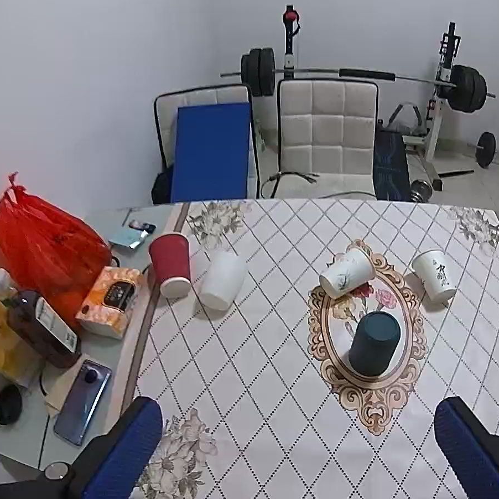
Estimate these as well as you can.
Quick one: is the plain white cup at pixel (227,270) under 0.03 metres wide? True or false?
false
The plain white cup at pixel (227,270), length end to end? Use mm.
110
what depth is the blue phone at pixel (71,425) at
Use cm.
47.5
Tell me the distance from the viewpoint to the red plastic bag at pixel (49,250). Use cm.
52.7
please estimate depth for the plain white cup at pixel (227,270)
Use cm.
60.3
